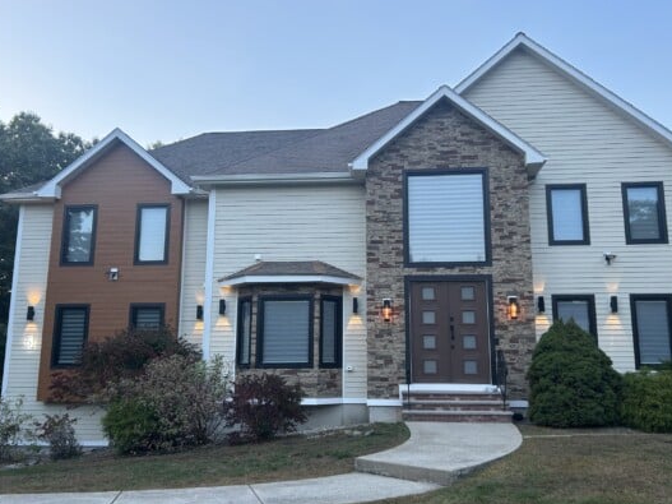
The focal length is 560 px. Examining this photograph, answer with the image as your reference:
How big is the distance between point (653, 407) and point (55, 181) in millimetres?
14396

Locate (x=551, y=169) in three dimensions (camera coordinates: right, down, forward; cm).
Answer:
(521, -200, 1331)

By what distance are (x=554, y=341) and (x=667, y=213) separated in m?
4.90

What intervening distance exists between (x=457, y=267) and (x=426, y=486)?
677 cm

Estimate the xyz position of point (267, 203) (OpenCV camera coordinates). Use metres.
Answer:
(-1.68, -1.19, 13.72)

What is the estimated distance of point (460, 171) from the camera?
12.6m

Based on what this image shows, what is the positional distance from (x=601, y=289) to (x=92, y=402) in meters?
11.8

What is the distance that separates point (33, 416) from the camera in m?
13.6

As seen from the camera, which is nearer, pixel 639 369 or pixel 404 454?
pixel 404 454

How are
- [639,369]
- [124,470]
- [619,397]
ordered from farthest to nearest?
[639,369], [619,397], [124,470]

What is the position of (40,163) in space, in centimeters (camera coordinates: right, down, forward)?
(-1190, -353, 2283)

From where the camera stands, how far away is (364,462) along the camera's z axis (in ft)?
22.8

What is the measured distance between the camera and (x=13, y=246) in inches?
777

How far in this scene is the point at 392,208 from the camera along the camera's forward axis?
499 inches

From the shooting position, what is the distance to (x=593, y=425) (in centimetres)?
976

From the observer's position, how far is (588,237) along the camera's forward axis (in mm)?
12861

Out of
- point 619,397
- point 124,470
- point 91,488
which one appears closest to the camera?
point 91,488

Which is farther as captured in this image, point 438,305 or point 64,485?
point 438,305

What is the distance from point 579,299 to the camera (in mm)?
12662

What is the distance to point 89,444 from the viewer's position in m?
13.5

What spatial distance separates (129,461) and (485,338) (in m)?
7.35

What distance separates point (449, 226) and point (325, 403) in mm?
4831

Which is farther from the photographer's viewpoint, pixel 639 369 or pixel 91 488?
pixel 639 369
